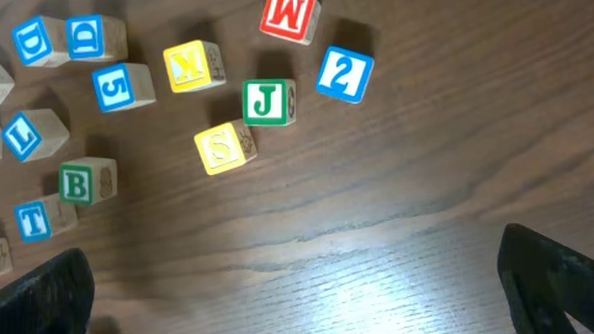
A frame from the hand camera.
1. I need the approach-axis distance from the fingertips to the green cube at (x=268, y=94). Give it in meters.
0.173
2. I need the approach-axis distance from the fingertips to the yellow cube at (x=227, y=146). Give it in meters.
0.169
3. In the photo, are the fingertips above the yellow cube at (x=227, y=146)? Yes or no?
No
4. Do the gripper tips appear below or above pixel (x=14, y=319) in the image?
Above
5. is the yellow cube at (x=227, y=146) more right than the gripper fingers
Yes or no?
No
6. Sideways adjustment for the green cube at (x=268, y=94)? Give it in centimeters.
left: 1.0
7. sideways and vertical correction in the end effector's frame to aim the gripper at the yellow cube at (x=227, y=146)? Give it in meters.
left: 0.038, then down: 0.055
